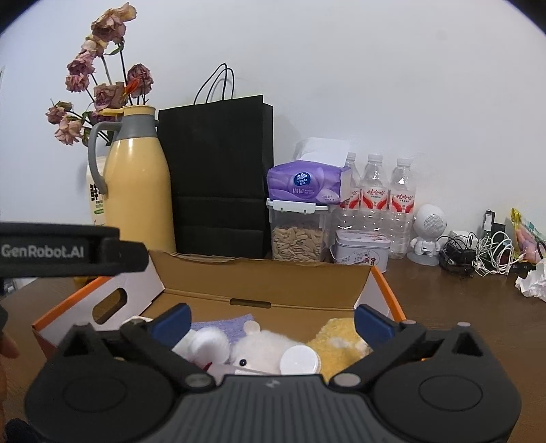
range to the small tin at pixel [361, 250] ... 0.456 meters
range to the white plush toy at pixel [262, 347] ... 0.197 meters
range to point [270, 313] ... 0.334 meters
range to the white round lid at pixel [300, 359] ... 0.167 meters
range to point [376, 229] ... 0.522 meters
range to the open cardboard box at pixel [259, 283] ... 0.344 meters
